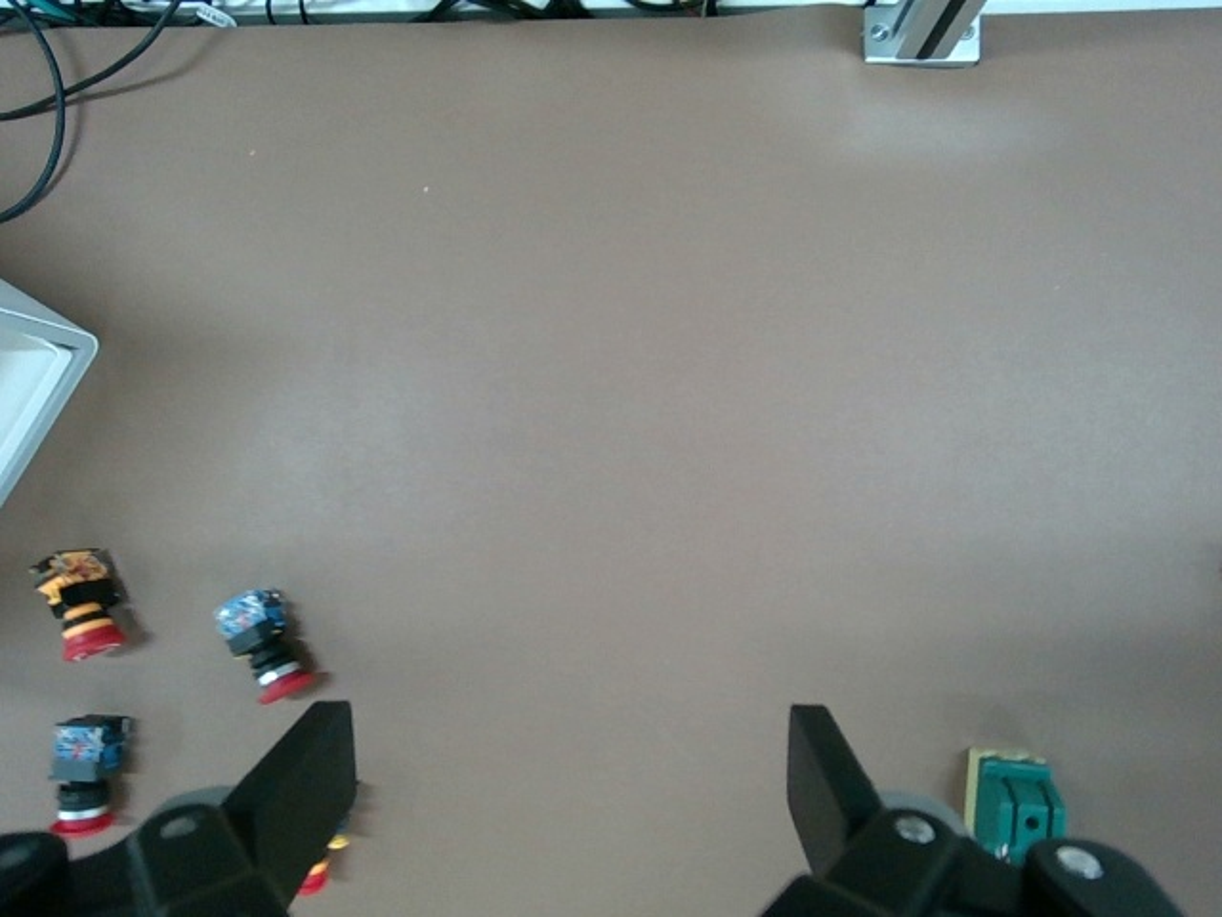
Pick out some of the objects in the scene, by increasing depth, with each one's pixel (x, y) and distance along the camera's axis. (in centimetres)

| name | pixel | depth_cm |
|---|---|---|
| green plastic block | [1012, 805] | 46.5 |
| blue toy figure | [252, 625] | 51.8 |
| blue toy figure | [88, 749] | 52.2 |
| orange black toy figure | [79, 587] | 52.6 |
| white plastic bin | [42, 356] | 52.9 |

